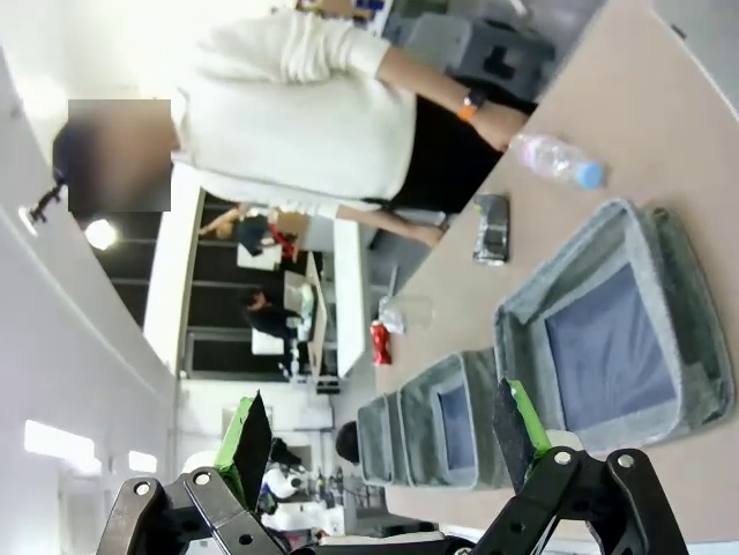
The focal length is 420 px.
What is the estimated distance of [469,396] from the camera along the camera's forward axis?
600 mm

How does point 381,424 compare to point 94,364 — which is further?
point 94,364

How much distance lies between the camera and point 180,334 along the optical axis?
509.5 centimetres

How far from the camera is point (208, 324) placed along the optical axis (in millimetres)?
5439

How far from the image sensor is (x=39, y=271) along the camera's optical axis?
1991 millimetres

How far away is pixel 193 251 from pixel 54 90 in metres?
2.93

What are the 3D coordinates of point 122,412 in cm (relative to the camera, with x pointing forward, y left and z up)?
(332.4, 221.4, -114.9)

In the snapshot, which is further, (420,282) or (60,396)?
(60,396)

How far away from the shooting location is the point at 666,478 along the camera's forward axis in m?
0.32

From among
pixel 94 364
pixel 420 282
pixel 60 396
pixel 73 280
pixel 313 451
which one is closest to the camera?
pixel 420 282

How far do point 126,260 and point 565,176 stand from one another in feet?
18.13

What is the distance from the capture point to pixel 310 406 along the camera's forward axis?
5666mm

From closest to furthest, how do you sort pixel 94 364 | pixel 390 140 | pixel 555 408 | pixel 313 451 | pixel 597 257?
pixel 597 257 < pixel 555 408 < pixel 390 140 < pixel 94 364 < pixel 313 451

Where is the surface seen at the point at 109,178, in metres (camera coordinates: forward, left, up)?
(0.794, 0.562, 0.236)

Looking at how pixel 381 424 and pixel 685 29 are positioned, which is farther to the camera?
pixel 381 424

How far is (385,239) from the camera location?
14.652 ft

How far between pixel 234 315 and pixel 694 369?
5.69 m

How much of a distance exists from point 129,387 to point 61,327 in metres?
1.48

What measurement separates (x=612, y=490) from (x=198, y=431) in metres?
5.87

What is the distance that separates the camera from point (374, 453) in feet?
3.76

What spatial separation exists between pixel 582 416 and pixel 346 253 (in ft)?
7.75

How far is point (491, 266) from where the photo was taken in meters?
0.70

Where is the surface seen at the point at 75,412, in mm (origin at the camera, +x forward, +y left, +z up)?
(2403, 2041, -886)
